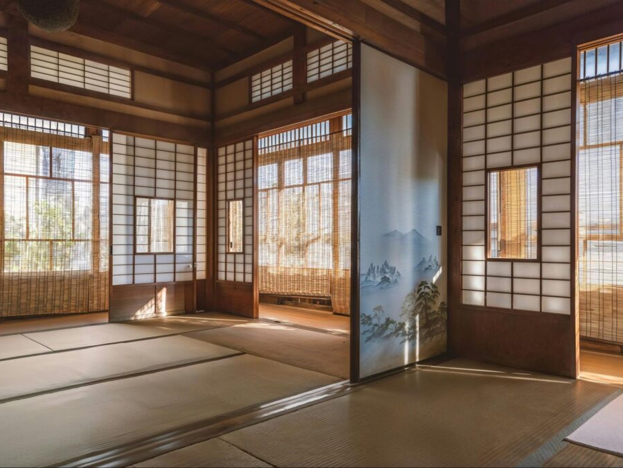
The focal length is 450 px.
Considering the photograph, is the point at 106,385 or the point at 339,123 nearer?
the point at 106,385

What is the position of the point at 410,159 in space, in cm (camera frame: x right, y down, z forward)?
(81, -61, 373)

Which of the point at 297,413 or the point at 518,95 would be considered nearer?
the point at 297,413

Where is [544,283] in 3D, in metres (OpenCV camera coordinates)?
(1.83, 0.38, 3.60)

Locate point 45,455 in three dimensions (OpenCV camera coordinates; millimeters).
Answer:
(-1218, 1012, 2040)

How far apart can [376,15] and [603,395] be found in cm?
309

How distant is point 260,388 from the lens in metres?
3.07

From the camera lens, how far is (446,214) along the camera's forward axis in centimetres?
409

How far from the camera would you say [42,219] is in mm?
5822

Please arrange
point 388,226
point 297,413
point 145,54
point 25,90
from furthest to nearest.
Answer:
point 145,54 > point 25,90 > point 388,226 > point 297,413

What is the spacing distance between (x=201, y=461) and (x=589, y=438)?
194 centimetres

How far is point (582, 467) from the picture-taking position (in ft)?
6.75

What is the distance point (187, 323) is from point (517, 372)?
3.71 m

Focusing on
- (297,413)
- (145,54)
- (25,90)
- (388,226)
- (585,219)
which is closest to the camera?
(297,413)

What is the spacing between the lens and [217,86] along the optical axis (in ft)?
21.9

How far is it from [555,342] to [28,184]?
6.11 meters

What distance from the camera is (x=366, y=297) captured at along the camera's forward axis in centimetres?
333

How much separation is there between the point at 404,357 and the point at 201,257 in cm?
382

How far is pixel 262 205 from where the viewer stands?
7.19 m

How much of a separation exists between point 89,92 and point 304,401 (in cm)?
472

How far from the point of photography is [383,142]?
3495mm

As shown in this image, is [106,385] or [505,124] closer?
[106,385]

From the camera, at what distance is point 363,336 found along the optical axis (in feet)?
10.8
